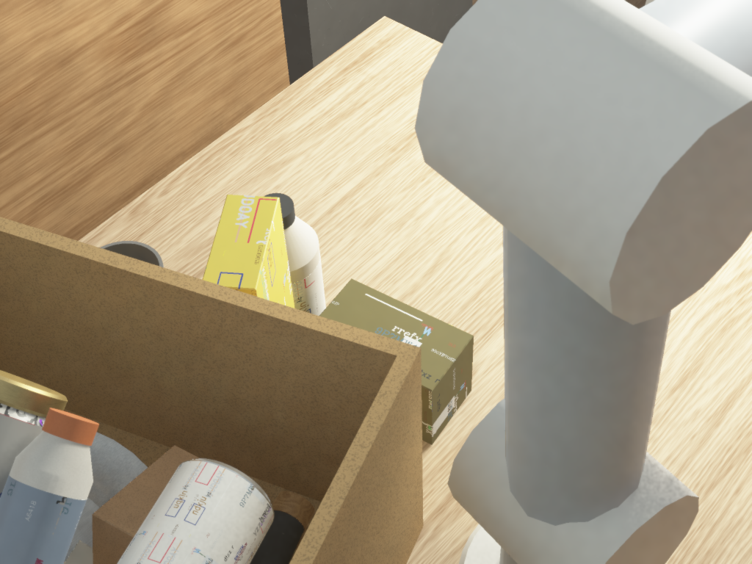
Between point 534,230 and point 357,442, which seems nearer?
point 534,230

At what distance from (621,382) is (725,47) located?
163 mm

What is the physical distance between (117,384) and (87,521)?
0.370ft

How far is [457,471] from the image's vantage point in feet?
2.355

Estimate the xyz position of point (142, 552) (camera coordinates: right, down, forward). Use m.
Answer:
(-0.130, 0.150, 0.638)

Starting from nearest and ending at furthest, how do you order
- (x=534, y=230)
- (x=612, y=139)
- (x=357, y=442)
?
1. (x=612, y=139)
2. (x=534, y=230)
3. (x=357, y=442)

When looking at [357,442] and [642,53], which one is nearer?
[642,53]

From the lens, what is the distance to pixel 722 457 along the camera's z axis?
90.4cm

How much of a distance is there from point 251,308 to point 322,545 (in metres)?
0.175

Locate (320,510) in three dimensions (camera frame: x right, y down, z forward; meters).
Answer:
(-0.031, 0.126, 0.636)

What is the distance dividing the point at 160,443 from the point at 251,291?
0.222 meters

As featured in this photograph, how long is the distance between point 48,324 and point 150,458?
141 millimetres

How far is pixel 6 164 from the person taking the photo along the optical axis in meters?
1.221

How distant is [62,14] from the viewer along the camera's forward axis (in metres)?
1.181

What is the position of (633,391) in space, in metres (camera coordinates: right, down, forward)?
(0.126, 0.054, 0.564)

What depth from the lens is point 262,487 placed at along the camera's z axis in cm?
89.8

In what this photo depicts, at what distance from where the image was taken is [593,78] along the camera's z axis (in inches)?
17.01

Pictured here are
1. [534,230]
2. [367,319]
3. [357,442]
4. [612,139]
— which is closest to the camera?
[612,139]

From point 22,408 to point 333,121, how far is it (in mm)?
586

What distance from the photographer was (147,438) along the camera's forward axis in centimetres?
93.1

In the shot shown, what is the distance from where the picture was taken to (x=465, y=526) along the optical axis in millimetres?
872

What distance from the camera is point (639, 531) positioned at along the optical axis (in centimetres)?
65.3

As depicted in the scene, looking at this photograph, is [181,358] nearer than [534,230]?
No
